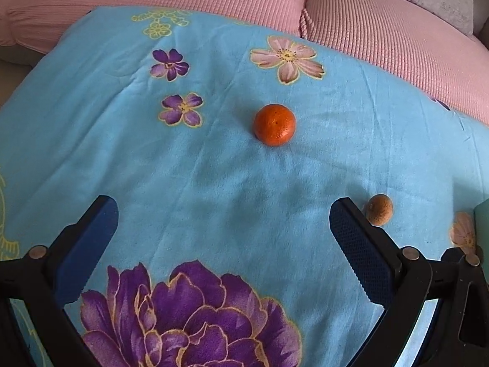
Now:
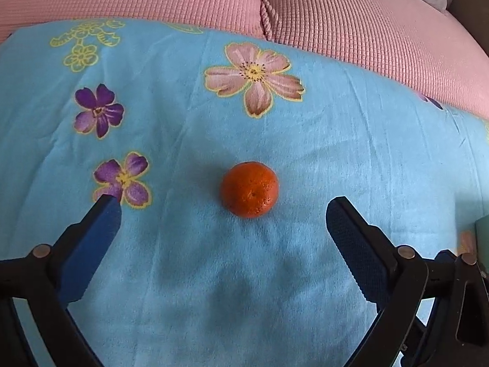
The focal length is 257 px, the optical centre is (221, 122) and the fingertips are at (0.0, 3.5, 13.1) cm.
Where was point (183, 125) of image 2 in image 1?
[231, 81]
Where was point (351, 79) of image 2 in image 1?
[365, 71]
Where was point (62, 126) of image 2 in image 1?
[141, 70]
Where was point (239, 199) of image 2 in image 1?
[265, 125]
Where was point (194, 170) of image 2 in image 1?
[236, 109]
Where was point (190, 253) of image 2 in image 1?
[224, 161]
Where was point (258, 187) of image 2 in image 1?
[280, 117]
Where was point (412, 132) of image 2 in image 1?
[416, 118]
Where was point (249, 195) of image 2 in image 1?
[273, 122]
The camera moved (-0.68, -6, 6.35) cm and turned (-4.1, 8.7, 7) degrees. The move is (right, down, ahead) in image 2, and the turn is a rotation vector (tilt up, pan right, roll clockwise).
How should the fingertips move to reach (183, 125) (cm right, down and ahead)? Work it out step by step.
In image 1: (231, 81)
Lens distortion: small
Without the rotation = (231, 81) rotated by (4.1, -8.7, -7) degrees = (185, 63)
Disparity in y = 63 − 125 = -62 px
Pixels from centre = 63 − 122 = -59 px
Depth = (focal length × move down − pixels from centre × move ahead) ÷ disparity = (257 × (-6) − (-59) × 6.35) ÷ (-62) = (-1542 − (-374.65)) ÷ (-62) = -1167.35 ÷ (-62) = 18.8 cm
Right of the camera = (x − centre x) × depth ÷ focal length = (183 − 221) × 18.8 ÷ 257 = -2.8 cm
Down from the camera = (y − centre y) × depth ÷ focal length = (125 − 122) × 18.8 ÷ 257 = 0.2 cm
Offset = (right, down, depth) − fingertips = (-2.8, 0.2, 18.8) − (0.0, 3.5, 13.1) = (-2.8, -3.3, 5.7) cm
Between the fingers? no
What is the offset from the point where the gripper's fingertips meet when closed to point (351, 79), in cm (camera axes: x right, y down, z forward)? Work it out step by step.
In image 1: (365, 71)
Lens distortion: too large to triangulate
Depth ≈ 23.7 cm
Right of the camera ≈ 13.4 cm
Down from the camera ≈ -4.5 cm
Offset = (right, down, depth) − fingertips = (13.4, -4.5, 23.7) − (0.0, 3.5, 13.1) = (13.4, -8.0, 10.6) cm
Between the fingers? no
